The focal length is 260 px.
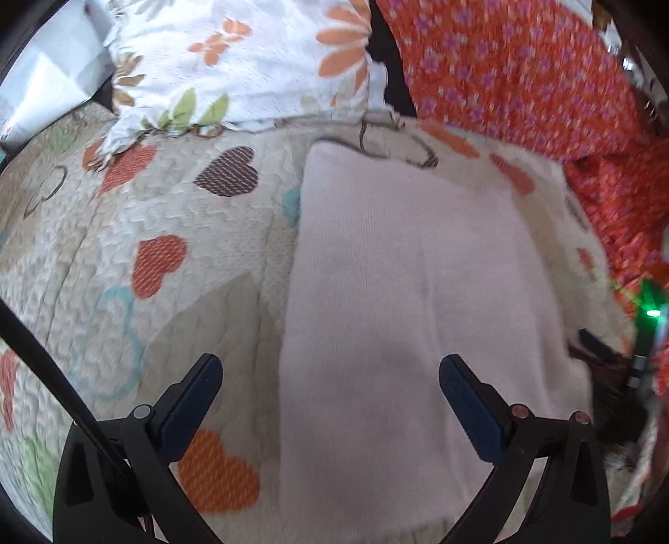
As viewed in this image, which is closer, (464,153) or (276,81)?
(276,81)

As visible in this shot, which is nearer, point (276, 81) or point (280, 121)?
point (276, 81)

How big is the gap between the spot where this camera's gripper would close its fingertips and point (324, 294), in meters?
0.028

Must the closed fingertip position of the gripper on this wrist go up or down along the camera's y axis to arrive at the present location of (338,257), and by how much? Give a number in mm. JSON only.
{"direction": "up", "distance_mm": 48}

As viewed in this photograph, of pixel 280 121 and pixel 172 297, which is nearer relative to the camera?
pixel 172 297

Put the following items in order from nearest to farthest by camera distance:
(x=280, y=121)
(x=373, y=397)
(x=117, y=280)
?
(x=373, y=397)
(x=117, y=280)
(x=280, y=121)

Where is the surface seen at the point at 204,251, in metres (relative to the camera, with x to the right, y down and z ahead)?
(-0.103, -0.024, 0.192)

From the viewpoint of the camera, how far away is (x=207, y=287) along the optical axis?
17.6 cm

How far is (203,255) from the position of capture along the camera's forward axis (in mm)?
190

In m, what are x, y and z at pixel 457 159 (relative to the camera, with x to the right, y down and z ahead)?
(0.167, -0.160, 0.283)

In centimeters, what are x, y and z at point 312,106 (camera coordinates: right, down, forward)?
(-2.3, -22.2, 27.3)

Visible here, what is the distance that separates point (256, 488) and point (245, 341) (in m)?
0.097

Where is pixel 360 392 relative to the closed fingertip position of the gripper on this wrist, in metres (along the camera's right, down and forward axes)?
(0.014, 0.018, -0.018)

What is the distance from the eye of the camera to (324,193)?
17.9 cm

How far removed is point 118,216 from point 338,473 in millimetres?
297

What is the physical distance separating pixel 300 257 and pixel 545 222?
0.338m

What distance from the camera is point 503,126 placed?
0.349 meters

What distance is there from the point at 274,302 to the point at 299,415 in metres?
0.084

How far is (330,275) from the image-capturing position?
13.9cm

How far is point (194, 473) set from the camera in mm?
108

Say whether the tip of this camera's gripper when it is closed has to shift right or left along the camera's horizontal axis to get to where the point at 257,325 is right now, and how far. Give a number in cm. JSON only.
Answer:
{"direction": "left", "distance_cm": 4.8}

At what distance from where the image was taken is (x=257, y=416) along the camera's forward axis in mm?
135

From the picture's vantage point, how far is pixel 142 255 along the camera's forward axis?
183mm

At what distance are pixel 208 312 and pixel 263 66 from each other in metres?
0.277

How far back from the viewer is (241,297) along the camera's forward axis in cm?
17.5

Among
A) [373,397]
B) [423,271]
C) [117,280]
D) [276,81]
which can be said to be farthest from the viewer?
[276,81]
